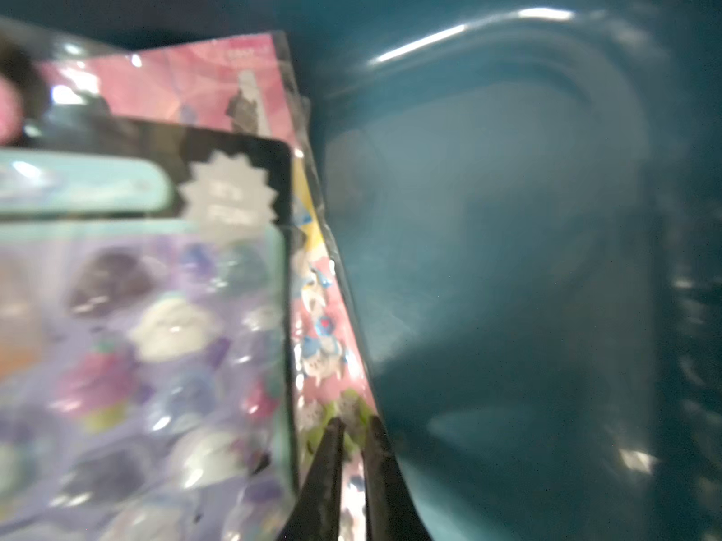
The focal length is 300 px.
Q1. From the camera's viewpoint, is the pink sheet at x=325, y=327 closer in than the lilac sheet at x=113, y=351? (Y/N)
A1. N

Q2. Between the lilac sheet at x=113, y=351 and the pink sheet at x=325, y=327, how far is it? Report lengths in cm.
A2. Approximately 5.5 cm.

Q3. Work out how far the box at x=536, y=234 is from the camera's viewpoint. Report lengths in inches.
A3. That's 3.1 in.

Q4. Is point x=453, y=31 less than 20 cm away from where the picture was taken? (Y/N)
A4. Y

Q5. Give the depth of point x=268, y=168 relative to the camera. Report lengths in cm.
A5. Estimated at 8.7 cm.

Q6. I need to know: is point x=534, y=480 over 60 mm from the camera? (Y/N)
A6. Y

